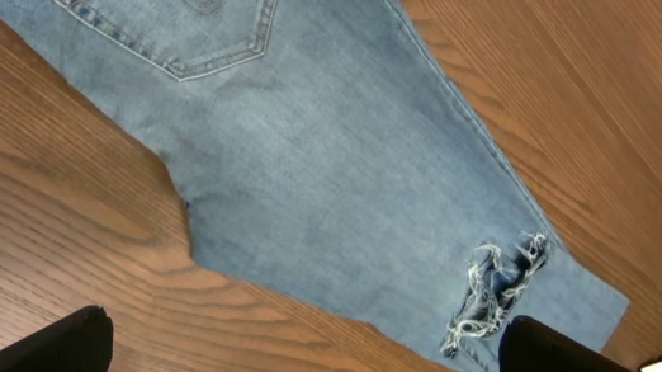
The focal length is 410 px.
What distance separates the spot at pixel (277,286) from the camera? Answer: I'd say 341 millimeters.
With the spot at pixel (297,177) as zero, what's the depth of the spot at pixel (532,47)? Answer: The spot at pixel (532,47) sits 84 millimeters further back.
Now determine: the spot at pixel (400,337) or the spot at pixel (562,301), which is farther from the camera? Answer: Looks like the spot at pixel (562,301).
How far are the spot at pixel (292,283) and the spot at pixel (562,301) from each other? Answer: I get 338 millimeters.
